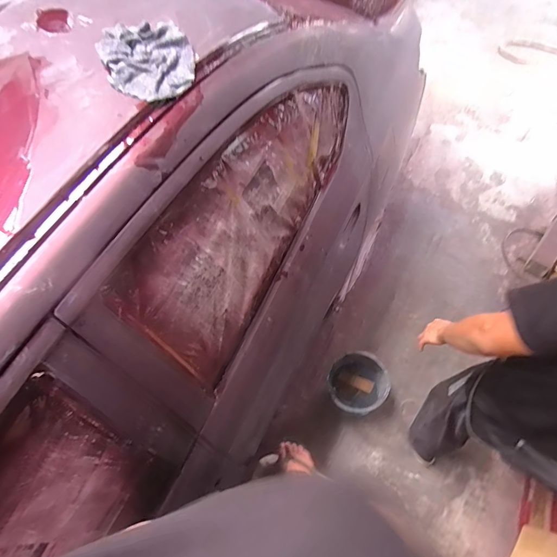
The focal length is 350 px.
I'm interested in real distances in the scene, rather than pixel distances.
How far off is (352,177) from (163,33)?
2.023 feet

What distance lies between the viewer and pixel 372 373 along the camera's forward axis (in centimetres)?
155.9

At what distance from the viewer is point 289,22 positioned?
774 millimetres

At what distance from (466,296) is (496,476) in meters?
0.81

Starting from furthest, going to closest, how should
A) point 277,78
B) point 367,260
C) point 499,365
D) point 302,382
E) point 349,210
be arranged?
point 367,260, point 302,382, point 349,210, point 499,365, point 277,78

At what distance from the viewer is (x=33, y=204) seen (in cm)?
50.6

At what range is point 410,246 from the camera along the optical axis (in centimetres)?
198.4

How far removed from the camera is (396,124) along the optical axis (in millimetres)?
1234

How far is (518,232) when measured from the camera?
188.2cm

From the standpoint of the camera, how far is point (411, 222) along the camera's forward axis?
2044 millimetres

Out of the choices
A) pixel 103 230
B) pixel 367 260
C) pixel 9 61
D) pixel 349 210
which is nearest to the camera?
pixel 103 230

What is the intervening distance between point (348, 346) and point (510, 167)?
140.7cm

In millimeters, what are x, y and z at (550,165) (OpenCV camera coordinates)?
(1530, -633, 1984)

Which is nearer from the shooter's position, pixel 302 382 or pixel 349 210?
pixel 349 210

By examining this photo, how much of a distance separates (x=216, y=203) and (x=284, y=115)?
26.7cm

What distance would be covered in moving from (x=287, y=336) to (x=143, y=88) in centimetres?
65.7

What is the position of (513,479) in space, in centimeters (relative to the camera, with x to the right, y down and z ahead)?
(94.4, 80.9, 142.0)

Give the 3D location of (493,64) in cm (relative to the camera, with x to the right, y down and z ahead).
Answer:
(133.0, -132.4, 218.3)

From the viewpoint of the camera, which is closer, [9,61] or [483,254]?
[9,61]

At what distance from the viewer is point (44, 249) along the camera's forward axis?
478 mm

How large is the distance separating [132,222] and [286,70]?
47.2 centimetres

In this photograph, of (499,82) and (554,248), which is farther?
(499,82)

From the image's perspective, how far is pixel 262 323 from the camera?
2.876 ft
